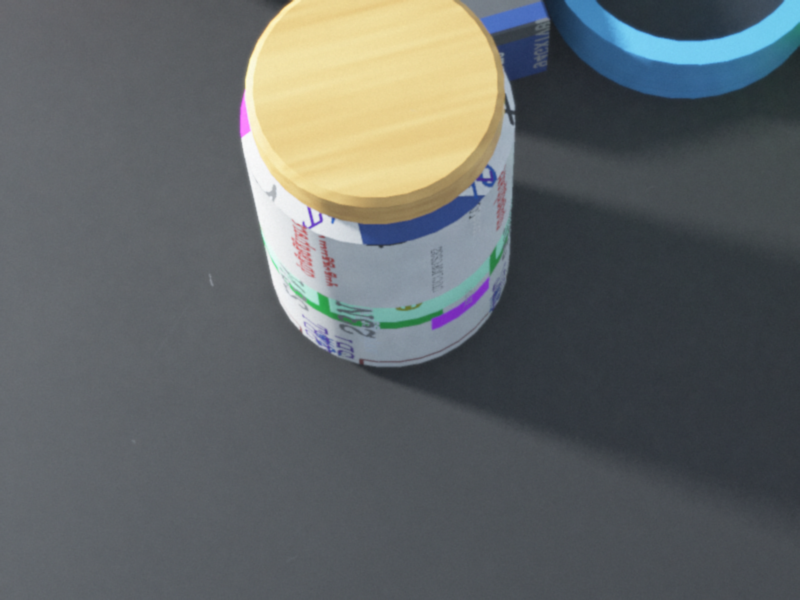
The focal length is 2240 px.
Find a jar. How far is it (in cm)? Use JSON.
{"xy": [382, 173], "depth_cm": 57.7}
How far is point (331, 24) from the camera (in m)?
0.593
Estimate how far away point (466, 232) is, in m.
0.607
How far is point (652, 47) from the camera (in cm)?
70.0
